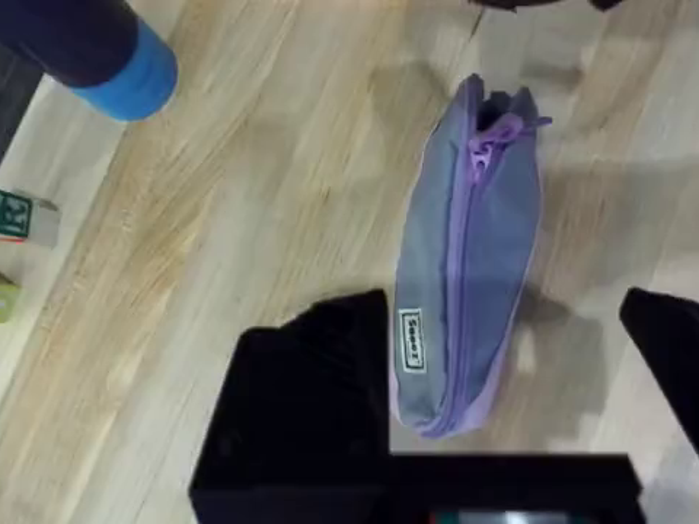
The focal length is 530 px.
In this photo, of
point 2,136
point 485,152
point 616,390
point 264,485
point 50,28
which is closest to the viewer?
point 264,485

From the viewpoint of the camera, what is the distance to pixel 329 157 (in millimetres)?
405

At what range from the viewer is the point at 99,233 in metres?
0.43

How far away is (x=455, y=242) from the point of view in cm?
28.6

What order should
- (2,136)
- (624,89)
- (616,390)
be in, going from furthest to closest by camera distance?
(2,136), (624,89), (616,390)

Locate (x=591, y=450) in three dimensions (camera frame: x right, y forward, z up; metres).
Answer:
(0.165, 0.348, -0.128)

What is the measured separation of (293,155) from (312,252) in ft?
0.25

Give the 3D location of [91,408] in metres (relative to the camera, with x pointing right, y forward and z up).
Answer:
(-0.192, 0.408, -0.109)

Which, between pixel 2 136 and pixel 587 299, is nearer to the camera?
pixel 587 299

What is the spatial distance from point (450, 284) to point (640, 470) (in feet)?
0.65

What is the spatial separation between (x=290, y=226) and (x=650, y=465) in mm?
301

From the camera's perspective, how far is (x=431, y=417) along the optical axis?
0.30 m

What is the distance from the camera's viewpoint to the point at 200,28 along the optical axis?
43.7 centimetres

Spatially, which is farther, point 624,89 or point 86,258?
point 86,258

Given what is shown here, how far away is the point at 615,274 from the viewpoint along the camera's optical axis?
36.1 cm

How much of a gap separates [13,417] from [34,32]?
27.7cm

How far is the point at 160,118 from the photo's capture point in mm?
431

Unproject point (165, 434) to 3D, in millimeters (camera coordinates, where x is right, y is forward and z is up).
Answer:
(-134, 396, -126)

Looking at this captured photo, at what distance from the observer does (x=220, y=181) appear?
41.7cm

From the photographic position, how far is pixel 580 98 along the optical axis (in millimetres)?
382

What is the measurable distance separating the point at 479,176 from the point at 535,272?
0.377ft

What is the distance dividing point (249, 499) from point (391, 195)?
11.87 inches

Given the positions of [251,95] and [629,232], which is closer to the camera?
[629,232]
